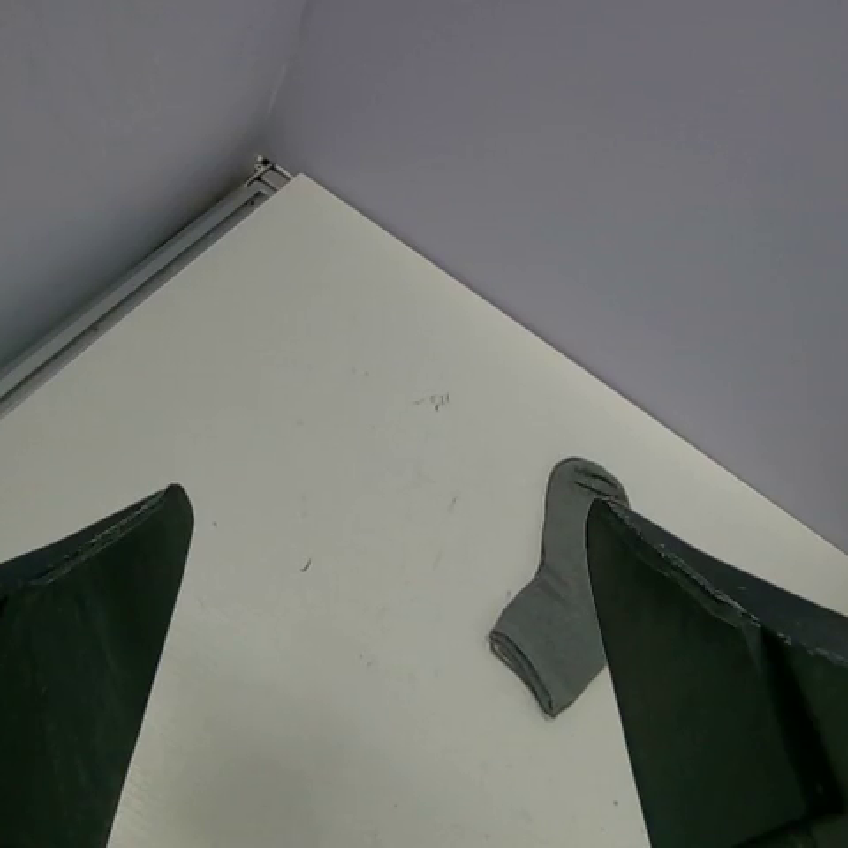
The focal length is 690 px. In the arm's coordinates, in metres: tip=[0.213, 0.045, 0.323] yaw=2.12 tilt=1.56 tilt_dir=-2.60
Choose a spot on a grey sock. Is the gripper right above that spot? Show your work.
Grey sock: at (545, 636)
Where the gripper would land: (138, 786)
Gap right in the image ≈ 0.271 m
Gap up in the image ≈ 0.130 m
Image right, in the arm's axes = (cos(yaw), sin(yaw)) = (cos(2.12), sin(2.12)) = (-0.522, 0.853)
Image up, in the arm's axes = (-sin(yaw), cos(yaw)) = (-0.853, -0.522)
Move = gap right × image right + gap up × image up = 0.271 × (-0.522, 0.853) + 0.130 × (-0.853, -0.522) = (-0.252, 0.163) m
New position = tip + move = (0.213, 0.045) + (-0.252, 0.163) = (-0.039, 0.208) m
Distance to move = √((-0.252)² + 0.163²) = 0.300 m
Lined up (within 0.02 m)? 0.300 ≥ 0.02, so no
